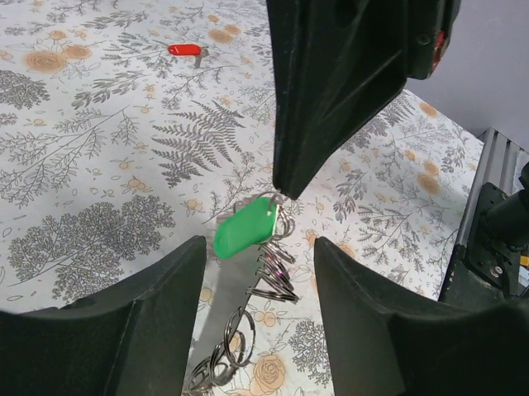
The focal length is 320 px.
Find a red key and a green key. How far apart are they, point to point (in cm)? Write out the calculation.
Red key: pixel (178, 49), depth ≈ 46.6 cm
Green key: pixel (250, 227), depth ≈ 16.2 cm
Difference in the image plane ≈ 26.4 cm
Depth difference = 46.6 − 16.2 = 30.4 cm
Straight-line distance = √(difference in the image plane² + depth difference²) = √(26.4² + 30.4²) = 40.3 cm
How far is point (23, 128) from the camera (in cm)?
31.4
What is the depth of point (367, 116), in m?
0.155
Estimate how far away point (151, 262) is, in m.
0.280
